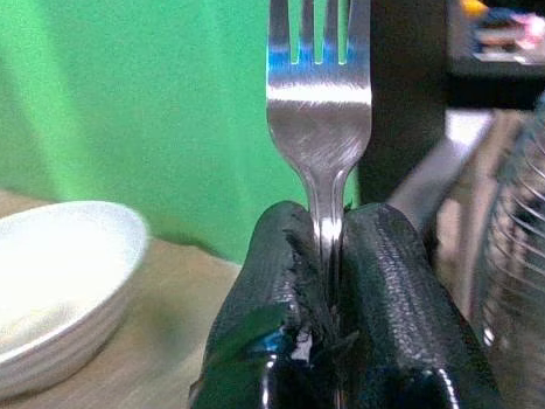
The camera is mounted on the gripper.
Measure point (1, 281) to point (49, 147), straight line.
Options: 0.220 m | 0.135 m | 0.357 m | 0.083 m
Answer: 0.135 m
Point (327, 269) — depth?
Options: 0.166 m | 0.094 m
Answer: 0.094 m
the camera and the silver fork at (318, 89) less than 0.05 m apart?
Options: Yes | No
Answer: No
